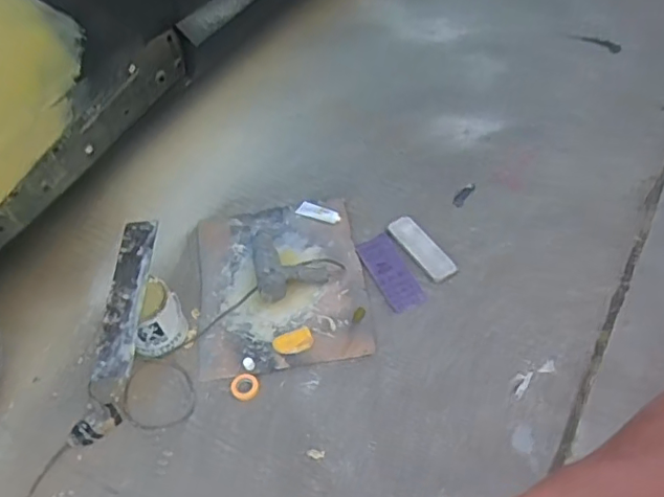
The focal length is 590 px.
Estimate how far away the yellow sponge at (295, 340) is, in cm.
156.2
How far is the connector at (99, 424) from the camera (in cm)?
143.1
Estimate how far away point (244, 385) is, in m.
1.492
